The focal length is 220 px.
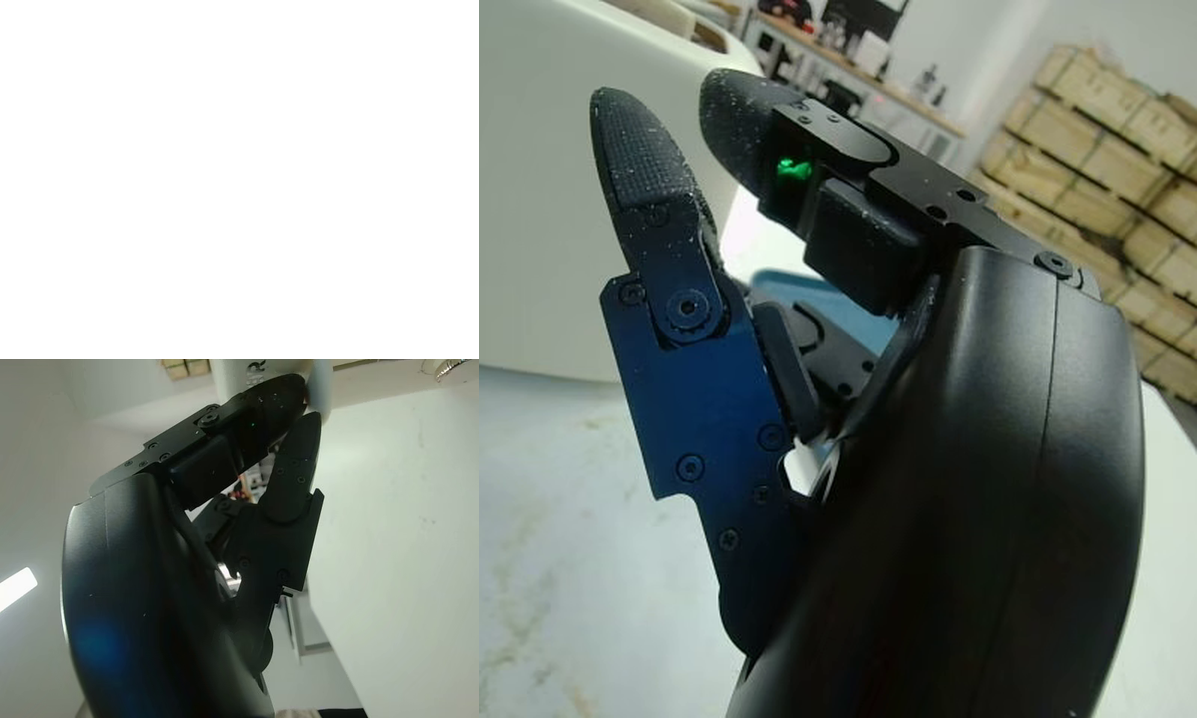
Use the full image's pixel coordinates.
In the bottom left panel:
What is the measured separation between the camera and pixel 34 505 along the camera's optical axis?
2.346 metres

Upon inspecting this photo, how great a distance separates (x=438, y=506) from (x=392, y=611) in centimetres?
18.0

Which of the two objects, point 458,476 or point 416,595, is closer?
point 458,476

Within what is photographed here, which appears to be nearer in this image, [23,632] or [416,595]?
[416,595]

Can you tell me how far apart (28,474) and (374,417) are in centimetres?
311.7

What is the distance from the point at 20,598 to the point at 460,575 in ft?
10.215

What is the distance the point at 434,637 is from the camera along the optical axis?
225mm

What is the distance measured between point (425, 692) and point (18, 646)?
314.2 centimetres

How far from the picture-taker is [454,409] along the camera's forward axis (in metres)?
0.145

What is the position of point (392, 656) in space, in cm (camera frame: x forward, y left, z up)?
(32.9, -23.8, -18.5)

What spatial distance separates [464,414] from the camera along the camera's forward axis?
0.139 meters

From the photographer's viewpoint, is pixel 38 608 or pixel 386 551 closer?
pixel 386 551

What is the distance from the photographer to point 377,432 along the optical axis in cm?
24.2

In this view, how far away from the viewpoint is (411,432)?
19.3 centimetres

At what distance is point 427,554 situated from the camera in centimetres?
20.9

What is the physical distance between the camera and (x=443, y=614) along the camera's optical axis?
0.671 ft

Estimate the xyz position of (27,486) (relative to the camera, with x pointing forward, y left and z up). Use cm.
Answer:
(228.4, 215.3, 48.3)
